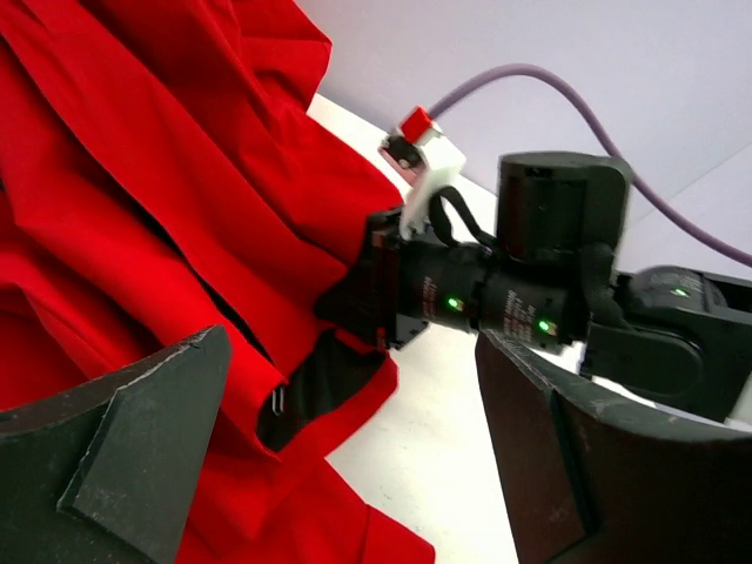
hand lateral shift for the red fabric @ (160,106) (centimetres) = left by 13.5
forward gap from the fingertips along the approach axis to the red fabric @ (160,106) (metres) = 0.205
